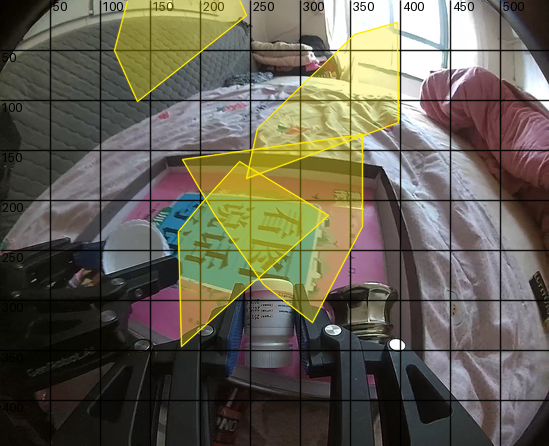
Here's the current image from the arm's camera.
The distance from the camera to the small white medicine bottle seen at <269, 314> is 97 mm.
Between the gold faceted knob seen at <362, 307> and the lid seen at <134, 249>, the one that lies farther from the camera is the lid.
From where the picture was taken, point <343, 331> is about 76 mm away.
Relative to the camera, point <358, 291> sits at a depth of 96 mm.
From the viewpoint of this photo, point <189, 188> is 253 mm away.
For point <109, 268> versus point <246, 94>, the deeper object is point <246, 94>.
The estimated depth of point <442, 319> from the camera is 110 mm.
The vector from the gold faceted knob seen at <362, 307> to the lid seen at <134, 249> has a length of 146 mm.
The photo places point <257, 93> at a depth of 633 mm.
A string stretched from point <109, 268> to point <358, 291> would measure 154 mm.
